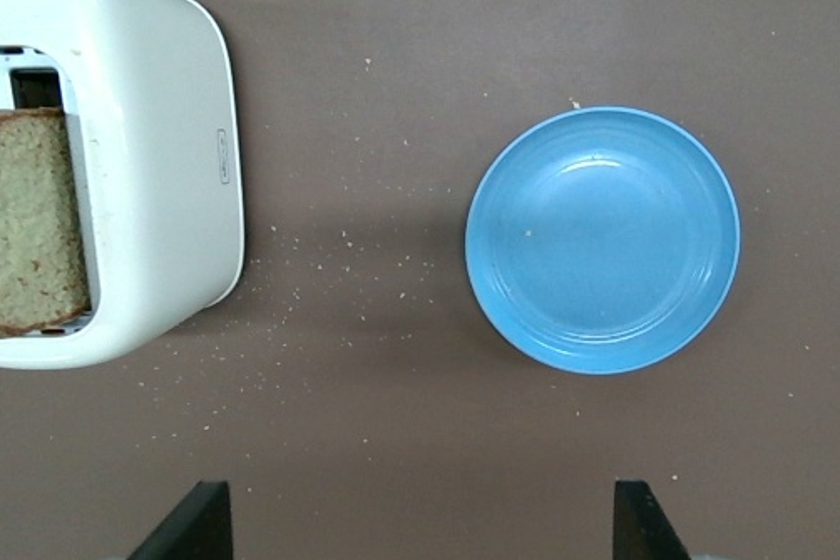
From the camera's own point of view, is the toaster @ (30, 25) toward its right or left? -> Left.
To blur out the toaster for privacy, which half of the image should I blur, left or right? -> Left.
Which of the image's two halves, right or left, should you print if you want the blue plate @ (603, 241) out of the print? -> Left.
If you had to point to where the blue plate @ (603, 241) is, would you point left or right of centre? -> Right.
